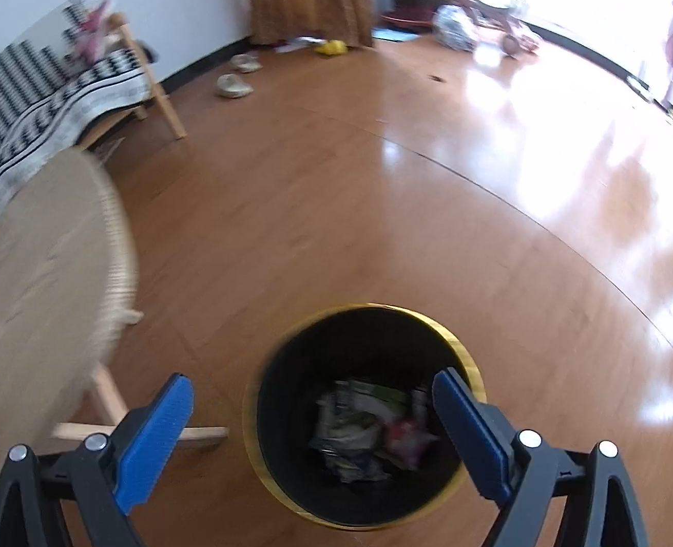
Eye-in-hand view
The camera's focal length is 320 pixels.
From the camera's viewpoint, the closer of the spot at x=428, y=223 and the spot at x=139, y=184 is the spot at x=428, y=223.
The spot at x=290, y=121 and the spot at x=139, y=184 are 62 centimeters apart.
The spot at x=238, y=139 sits 105 centimeters from the camera.
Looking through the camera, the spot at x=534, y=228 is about 70 centimeters away.
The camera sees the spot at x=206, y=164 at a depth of 99 centimeters.
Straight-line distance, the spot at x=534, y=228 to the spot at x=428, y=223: 30 centimeters.
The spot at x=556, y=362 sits 53 centimeters from the camera.
